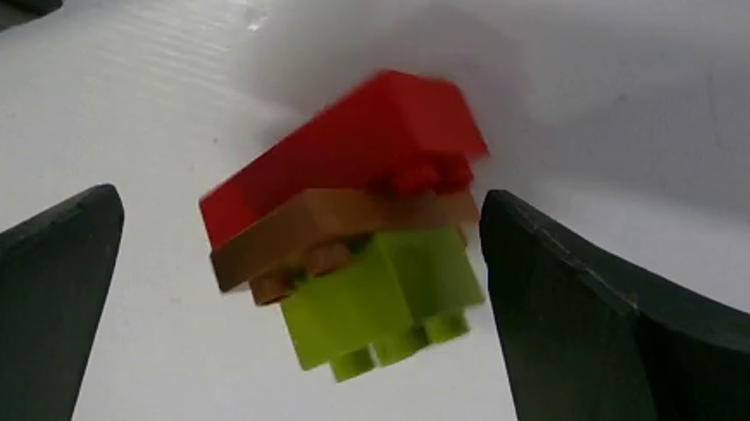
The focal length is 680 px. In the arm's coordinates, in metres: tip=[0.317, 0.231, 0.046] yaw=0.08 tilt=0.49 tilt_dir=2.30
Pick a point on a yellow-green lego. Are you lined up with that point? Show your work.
Yellow-green lego: pixel (371, 313)
Where the gripper would land: (297, 203)
Gap right in the image ≈ 0.022 m
Gap up in the image ≈ -0.008 m
Image right, in the arm's axes = (cos(yaw), sin(yaw)) = (cos(0.08), sin(0.08)) = (0.997, 0.080)
Image up, in the arm's axes = (-sin(yaw), cos(yaw)) = (-0.080, 0.997)
Move = gap right · image right + gap up · image up = 0.022 · (0.997, 0.080) + (-0.008) · (-0.080, 0.997) = (0.023, -0.006) m
New position = tip + move = (0.317, 0.231) + (0.023, -0.006) = (0.340, 0.225) m
Distance to move = √(0.023² + (-0.006)²) = 0.024 m
Lined up (within 0.02 m)? 0.024 ≥ 0.02, so no
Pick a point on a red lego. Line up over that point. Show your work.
Red lego: pixel (402, 135)
Where the gripper would land: (297, 203)
Gap right in the image ≈ 0.023 m
Gap up in the image ≈ 0.020 m
Image right, in the arm's axes = (cos(yaw), sin(yaw)) = (cos(0.08), sin(0.08)) = (0.997, 0.080)
Image up, in the arm's axes = (-sin(yaw), cos(yaw)) = (-0.080, 0.997)
Move = gap right · image right + gap up · image up = 0.023 · (0.997, 0.080) + 0.020 · (-0.080, 0.997) = (0.021, 0.022) m
New position = tip + move = (0.317, 0.231) + (0.021, 0.022) = (0.338, 0.253) m
Distance to move = √(0.021² + 0.022²) = 0.030 m
Lined up already (within 0.02 m)? 0.030 ≥ 0.02, so no
